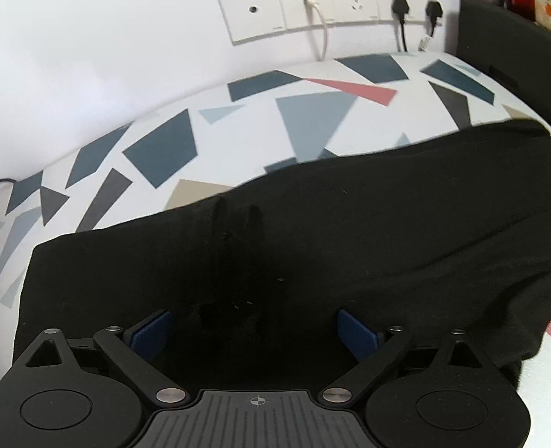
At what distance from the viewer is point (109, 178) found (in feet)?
0.970

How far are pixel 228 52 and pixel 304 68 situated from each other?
0.118 m

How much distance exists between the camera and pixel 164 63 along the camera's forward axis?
34.9 centimetres

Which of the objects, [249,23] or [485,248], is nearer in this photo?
[485,248]

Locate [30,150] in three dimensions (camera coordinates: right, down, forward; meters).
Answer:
(-0.430, -0.143, 0.348)

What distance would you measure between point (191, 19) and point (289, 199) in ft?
1.073

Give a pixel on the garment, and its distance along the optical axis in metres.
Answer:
[343, 246], 0.167 metres

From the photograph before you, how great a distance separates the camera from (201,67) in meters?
0.372

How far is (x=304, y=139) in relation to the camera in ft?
0.887

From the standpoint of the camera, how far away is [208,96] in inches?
14.85

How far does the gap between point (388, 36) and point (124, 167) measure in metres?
0.477

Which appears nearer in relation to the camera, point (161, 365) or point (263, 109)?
point (161, 365)

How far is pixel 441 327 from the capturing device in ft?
0.418

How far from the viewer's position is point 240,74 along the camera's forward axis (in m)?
0.398

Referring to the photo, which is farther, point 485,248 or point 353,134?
point 353,134

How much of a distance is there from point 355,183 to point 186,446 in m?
0.188

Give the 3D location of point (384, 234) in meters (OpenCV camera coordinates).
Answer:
(0.069, 0.006, 0.169)

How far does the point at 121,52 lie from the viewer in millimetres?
311
